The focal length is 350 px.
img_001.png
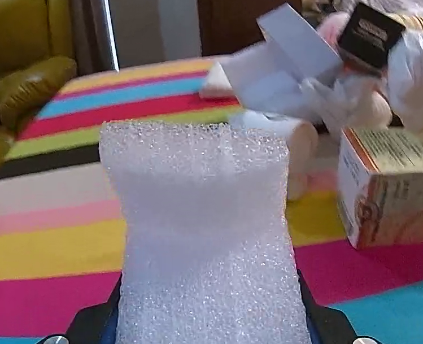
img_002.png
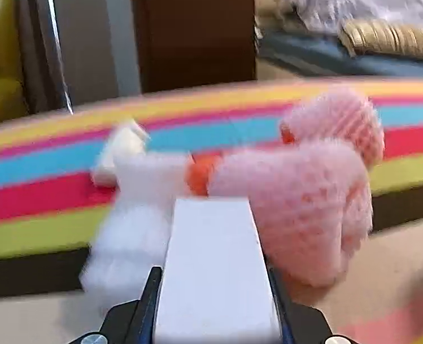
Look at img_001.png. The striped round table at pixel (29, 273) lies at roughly 0.181 m from the camera.
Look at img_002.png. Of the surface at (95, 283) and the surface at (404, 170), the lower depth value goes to the surface at (95, 283).
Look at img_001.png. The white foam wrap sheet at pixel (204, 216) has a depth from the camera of 0.090 m.
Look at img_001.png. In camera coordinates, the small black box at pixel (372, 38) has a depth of 0.200 m.
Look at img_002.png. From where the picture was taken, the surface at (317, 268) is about 0.164 m away.
